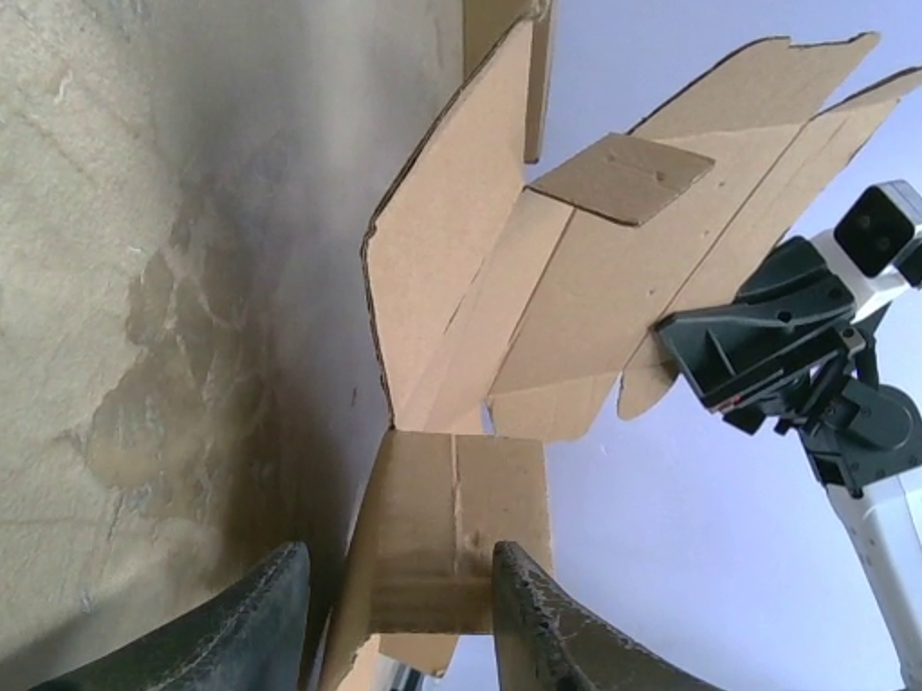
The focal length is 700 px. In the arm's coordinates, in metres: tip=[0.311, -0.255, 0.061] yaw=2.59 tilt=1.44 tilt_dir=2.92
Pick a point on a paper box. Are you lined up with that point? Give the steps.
Paper box: pixel (587, 269)
Going straight down, the gripper lands at: (166, 535)
Gap right in the image ≈ 0.192 m
Gap up in the image ≈ 0.011 m
Image right, in the arm's axes = (cos(yaw), sin(yaw)) = (cos(2.59), sin(2.59)) = (-0.852, 0.524)
Image up, in the arm's axes = (-sin(yaw), cos(yaw)) = (-0.524, -0.852)
Move = gap right * image right + gap up * image up = 0.192 * (-0.852, 0.524) + 0.011 * (-0.524, -0.852) = (-0.169, 0.091) m
Target = tip + move = (0.311, -0.255) + (-0.169, 0.091) = (0.142, -0.164) m
Length of the move = sqrt((-0.169)^2 + 0.091^2) = 0.192 m
Lined up (within 0.02 m)? 0.192 >= 0.02, so no
